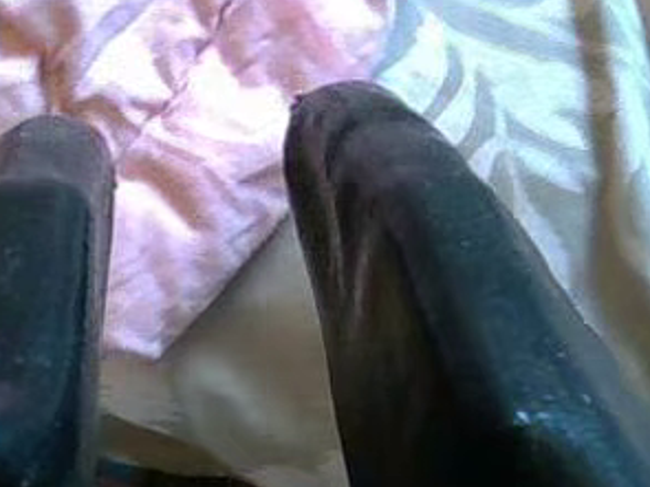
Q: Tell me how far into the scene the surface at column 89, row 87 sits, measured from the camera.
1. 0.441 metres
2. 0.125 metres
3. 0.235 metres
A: 3.
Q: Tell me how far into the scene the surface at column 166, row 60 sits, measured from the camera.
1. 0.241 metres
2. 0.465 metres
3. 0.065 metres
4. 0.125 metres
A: 1.
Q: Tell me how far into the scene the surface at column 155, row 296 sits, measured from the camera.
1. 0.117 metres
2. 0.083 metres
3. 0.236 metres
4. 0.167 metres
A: 3.
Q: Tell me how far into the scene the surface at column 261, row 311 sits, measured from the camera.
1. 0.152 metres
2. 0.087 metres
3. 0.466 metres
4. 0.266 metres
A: 4.
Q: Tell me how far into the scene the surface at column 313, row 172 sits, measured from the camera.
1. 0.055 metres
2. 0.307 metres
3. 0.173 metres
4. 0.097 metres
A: 4.
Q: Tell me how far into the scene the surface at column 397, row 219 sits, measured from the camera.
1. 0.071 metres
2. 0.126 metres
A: 1.
